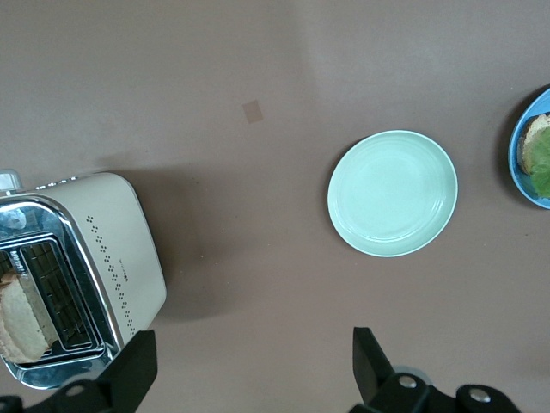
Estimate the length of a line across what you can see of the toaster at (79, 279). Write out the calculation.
Actual size ≈ 19.4 cm
Edges: (25, 279), (162, 279)
Apparent size = 162 - 25 = 137 px
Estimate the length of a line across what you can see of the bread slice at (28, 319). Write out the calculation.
Actual size ≈ 9.1 cm
Edges: (28, 280), (28, 362)
Apparent size = 362 - 280 = 82 px
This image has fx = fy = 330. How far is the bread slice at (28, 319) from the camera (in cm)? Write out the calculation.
Distance from the camera = focal length · actual size / apparent size = 330 · 9.1 / 82 = 36.6 cm
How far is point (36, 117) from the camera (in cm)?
50.8
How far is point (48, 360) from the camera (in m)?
0.41
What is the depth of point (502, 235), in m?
0.55
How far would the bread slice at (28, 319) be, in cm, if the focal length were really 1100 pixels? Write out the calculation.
Distance from the camera = focal length · actual size / apparent size = 1100 · 9.1 / 82 = 122.1 cm
